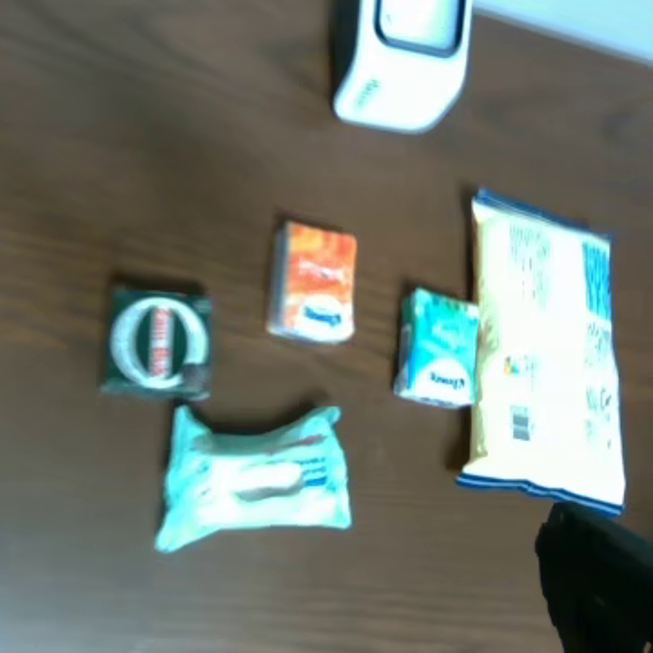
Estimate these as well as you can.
Prompt: I'd like to know the distance between the red-orange packet at pixel (311, 280) and the green packet at pixel (158, 334).
1) 5 centimetres
2) 11 centimetres
Response: 2

Prompt: Can the hand, opened 5 centimetres, get around the green packet at pixel (158, 334)?
1) No
2) Yes
Response: 1

Prompt: In this picture, how far from the camera is the green packet at pixel (158, 334)?
1) 61 centimetres
2) 36 centimetres
Response: 2

